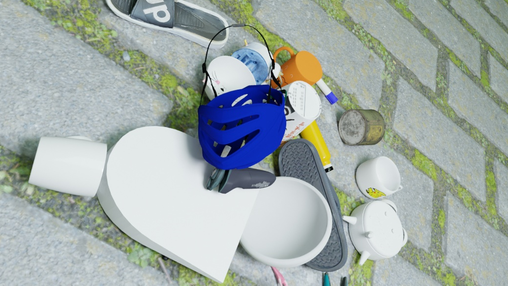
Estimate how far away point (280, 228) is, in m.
0.802
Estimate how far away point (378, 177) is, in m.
1.055
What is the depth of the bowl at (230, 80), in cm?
91.8
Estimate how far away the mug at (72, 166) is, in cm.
66.8
